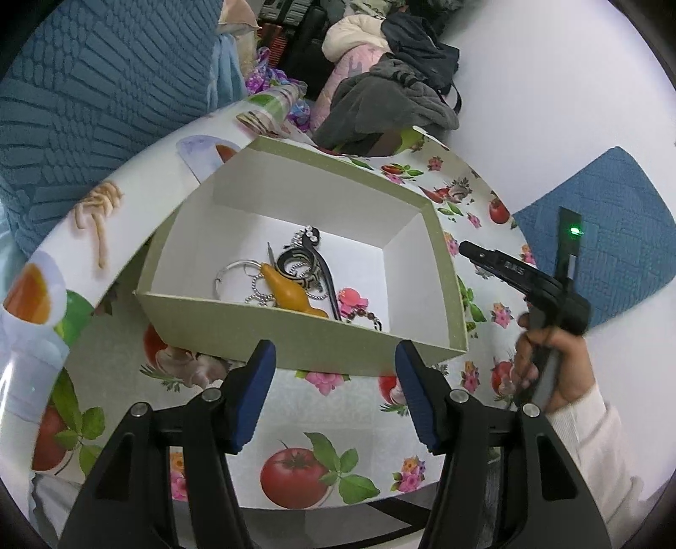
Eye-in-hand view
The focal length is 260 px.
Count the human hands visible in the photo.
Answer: There is one human hand visible.
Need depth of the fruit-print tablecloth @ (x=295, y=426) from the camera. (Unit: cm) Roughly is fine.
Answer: 21 cm.
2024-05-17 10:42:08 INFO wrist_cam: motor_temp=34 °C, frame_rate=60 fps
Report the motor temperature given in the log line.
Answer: The motor temperature in the log line is 34 °C.
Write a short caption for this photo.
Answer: A gripper reaches toward an open box of small trinkets on a patterned tablecloth while a hand holds a black device nearby.
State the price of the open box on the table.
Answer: I can't tell the price of the box from this photo.
